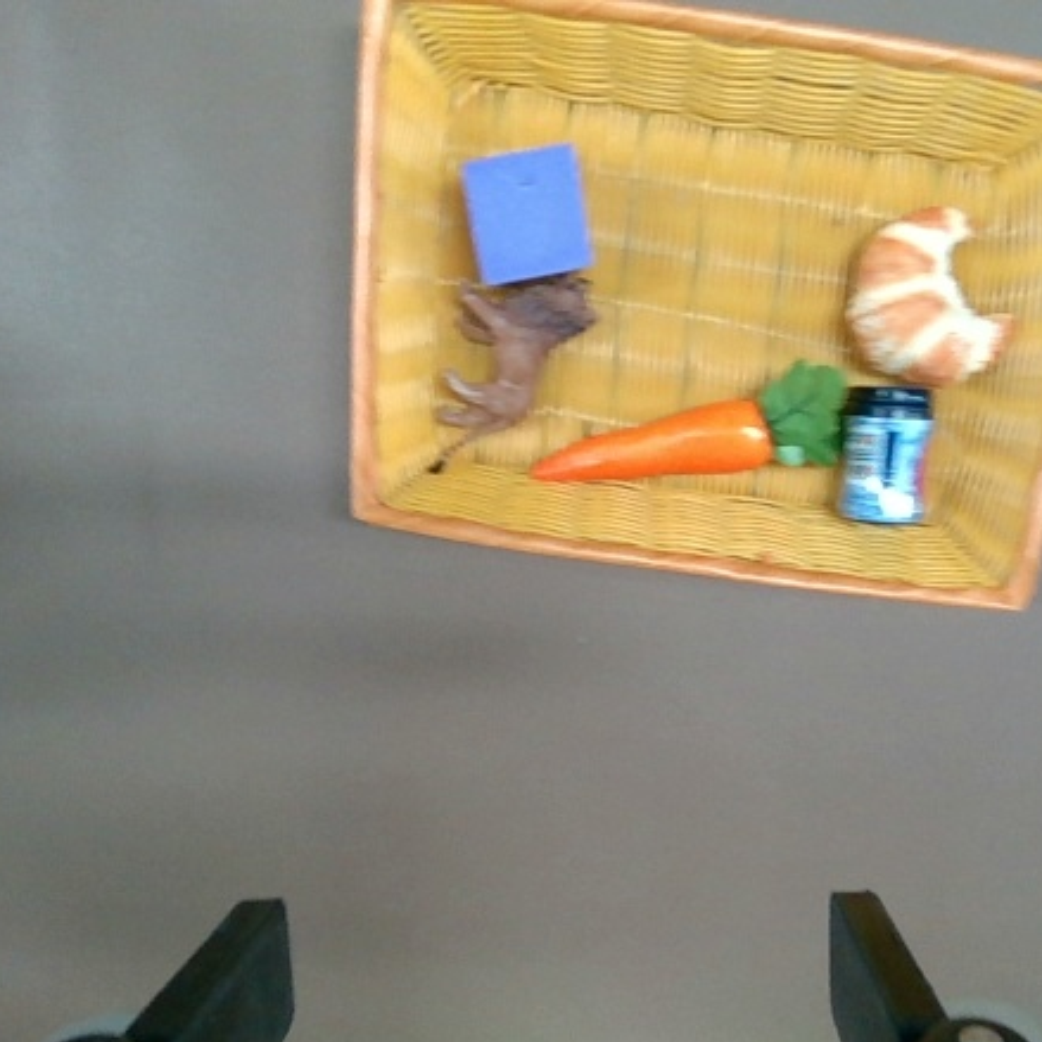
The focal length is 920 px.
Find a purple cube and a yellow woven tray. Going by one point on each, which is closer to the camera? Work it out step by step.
Purple cube: pixel (528, 214), depth: about 47.9 cm
Yellow woven tray: pixel (748, 143), depth: about 52.8 cm
Depths: 47.9 < 52.8
Closer: purple cube
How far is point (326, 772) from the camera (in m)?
0.612
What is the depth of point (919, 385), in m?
0.533
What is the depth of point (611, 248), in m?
0.541
